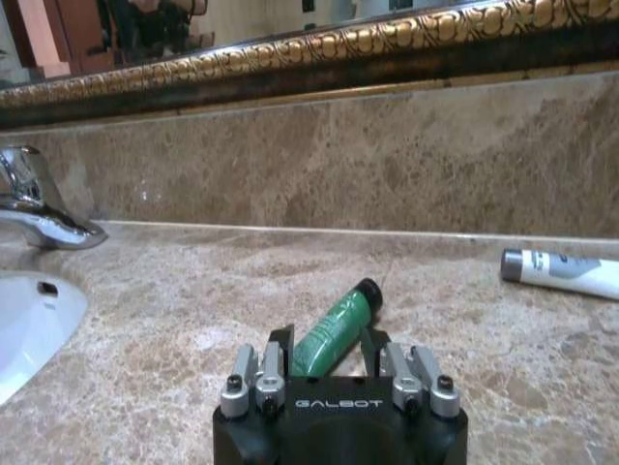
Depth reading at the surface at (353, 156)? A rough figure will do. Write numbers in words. Thirty-seven centimetres
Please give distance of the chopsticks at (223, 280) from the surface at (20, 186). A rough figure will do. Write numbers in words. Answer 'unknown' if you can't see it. unknown
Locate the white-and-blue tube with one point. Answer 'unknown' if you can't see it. (560, 270)
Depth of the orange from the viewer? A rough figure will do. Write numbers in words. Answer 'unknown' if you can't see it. unknown
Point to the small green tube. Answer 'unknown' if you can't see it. (334, 328)
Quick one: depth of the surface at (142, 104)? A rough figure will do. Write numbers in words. Forty-five centimetres
